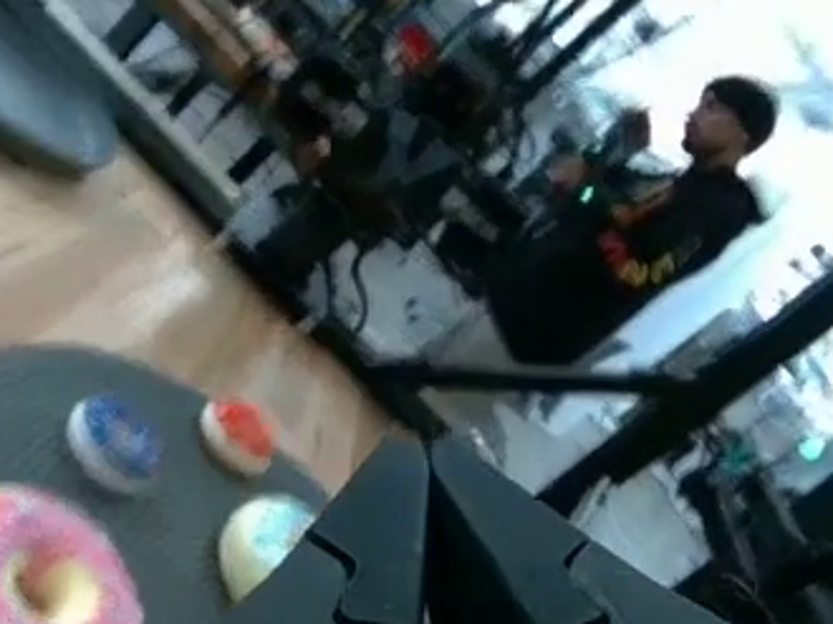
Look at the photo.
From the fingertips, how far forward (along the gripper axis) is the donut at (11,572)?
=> 0.125 m
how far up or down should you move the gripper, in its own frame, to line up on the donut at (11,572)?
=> 0.107 m down
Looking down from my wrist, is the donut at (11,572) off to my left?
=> yes
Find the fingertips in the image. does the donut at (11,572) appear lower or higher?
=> lower
